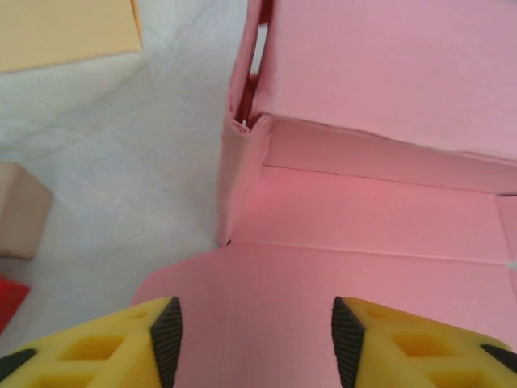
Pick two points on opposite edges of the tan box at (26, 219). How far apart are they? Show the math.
True size ≈ 3.5 cm
Endpoints: (26, 170), (26, 258)
Size in pixels = 258 − 170 = 88 px
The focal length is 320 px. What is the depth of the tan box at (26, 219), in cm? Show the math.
Distance from the camera = focal length × true size ÷ size in pixels = 320 × 3.5 ÷ 88 = 12.7 cm
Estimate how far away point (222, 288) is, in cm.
13.6
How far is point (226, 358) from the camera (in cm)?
12.6
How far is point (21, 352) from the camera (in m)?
0.061
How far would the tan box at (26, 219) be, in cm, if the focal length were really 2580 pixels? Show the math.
Distance from the camera = focal length × true size ÷ size in pixels = 2580 × 3.5 ÷ 88 = 102.6 cm
